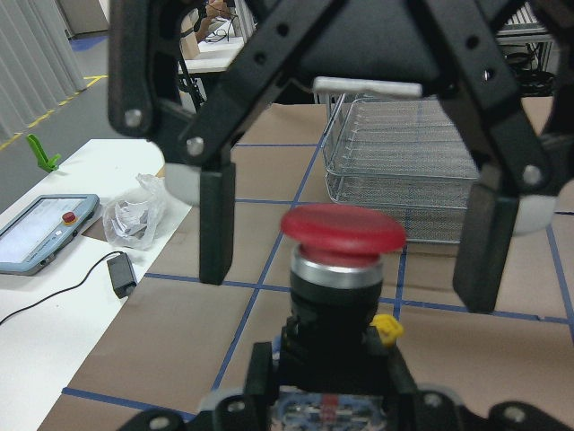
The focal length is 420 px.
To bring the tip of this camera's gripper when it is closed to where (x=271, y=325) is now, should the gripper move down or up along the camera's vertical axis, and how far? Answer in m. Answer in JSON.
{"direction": "down", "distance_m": 0.116}

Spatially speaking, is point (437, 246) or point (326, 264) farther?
point (437, 246)

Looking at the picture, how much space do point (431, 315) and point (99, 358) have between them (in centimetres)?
53.1

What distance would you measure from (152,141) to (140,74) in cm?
2.0

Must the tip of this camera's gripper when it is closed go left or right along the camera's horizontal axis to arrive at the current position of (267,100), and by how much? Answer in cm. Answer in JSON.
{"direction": "left", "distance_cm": 1.9}

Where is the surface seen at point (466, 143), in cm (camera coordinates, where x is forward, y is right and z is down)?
(13.2, 5.6, -2.3)

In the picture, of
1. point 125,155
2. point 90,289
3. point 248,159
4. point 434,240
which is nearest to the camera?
point 434,240

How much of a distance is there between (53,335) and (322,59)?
2.799 feet

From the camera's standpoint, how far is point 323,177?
96.1 centimetres

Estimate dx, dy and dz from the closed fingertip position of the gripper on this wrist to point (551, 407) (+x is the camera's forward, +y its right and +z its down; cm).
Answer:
(34.3, 30.6, 17.4)

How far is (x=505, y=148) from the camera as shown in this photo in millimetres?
118

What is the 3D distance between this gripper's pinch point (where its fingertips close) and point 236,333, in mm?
530

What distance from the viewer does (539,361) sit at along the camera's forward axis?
0.549 meters

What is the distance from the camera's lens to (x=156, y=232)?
0.975m

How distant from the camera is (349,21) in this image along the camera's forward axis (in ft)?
0.374

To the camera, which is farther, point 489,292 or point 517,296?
point 517,296

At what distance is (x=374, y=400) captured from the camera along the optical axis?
0.136 meters

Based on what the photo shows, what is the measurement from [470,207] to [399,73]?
0.168 ft

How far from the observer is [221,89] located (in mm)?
119

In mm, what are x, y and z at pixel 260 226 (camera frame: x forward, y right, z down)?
(860, -60, 20)

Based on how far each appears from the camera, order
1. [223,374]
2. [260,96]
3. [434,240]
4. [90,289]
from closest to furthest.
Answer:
[260,96], [223,374], [434,240], [90,289]

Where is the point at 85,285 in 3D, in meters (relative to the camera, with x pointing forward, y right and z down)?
(0.878, -0.430, 0.145)

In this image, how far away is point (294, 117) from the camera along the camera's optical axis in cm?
122.2

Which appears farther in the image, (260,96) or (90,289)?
(90,289)

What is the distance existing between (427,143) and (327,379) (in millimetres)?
861

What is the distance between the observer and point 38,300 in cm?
87.2

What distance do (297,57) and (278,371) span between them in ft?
0.325
